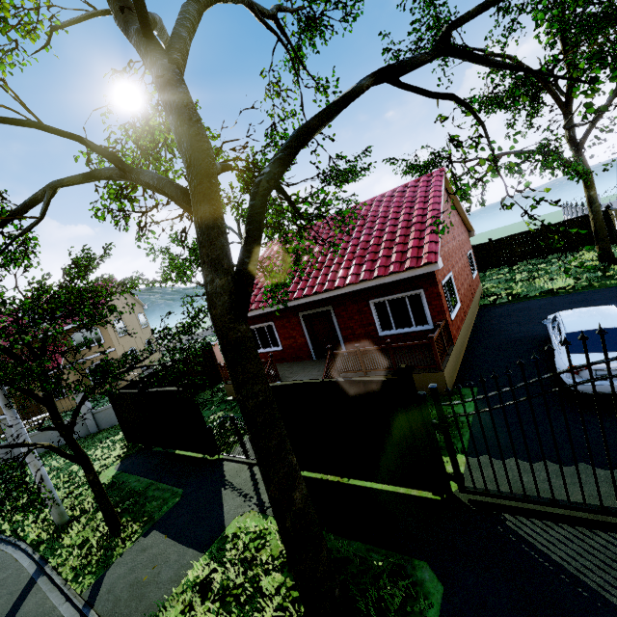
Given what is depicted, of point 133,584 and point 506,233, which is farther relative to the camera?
point 506,233

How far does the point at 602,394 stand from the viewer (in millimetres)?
6531

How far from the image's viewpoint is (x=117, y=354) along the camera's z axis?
26250 millimetres

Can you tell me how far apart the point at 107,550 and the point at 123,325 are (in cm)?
2566

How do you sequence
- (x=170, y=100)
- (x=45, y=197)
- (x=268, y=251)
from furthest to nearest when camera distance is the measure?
(x=268, y=251), (x=45, y=197), (x=170, y=100)

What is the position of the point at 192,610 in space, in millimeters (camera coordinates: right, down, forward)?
(-2002, 5208, 5316)

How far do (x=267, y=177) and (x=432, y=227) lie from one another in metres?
8.05

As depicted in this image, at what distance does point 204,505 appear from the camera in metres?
7.81

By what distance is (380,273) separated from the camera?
34.1ft

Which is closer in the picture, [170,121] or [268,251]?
[170,121]

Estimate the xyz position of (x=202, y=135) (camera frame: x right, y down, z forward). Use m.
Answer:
(-1.35, -2.22, 3.96)

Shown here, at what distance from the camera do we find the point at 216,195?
3936 millimetres

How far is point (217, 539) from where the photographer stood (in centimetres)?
663

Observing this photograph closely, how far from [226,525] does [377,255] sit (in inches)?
364

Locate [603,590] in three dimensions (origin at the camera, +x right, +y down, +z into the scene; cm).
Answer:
(362, 347, 379)

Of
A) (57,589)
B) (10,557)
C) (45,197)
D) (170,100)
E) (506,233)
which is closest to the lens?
(170,100)

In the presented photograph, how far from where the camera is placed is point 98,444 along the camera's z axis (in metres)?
14.9

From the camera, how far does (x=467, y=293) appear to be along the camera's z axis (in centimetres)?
1405

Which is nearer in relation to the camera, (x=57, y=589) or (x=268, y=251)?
(x=57, y=589)

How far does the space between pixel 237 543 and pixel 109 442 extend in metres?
11.6

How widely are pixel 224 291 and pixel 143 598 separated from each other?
6.43 m

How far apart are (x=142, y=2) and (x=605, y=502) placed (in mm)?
9640

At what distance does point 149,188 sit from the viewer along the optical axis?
4.82 metres
